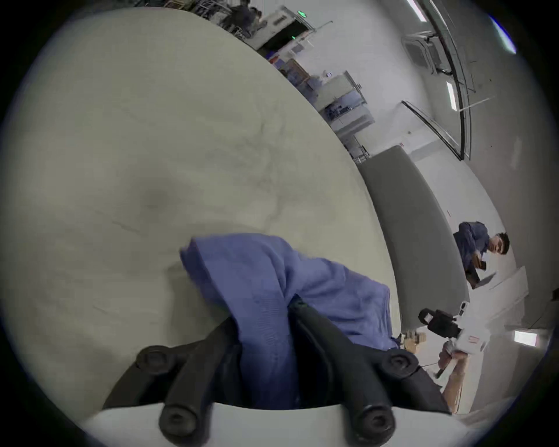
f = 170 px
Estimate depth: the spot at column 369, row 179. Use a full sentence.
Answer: The spot at column 369, row 179 has a depth from the camera of 132 centimetres.
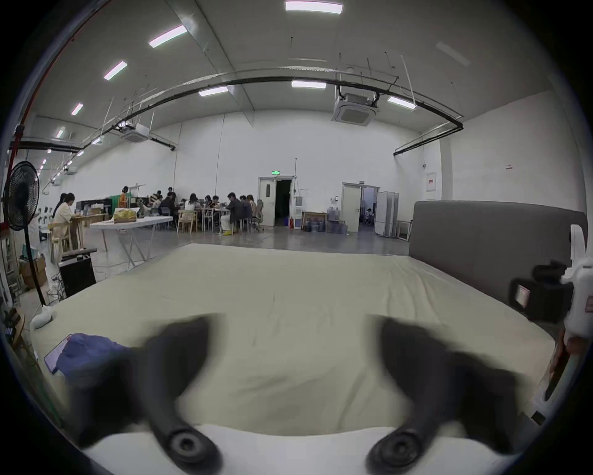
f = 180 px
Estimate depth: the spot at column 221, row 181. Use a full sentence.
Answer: The spot at column 221, row 181 has a depth from the camera of 700 centimetres.
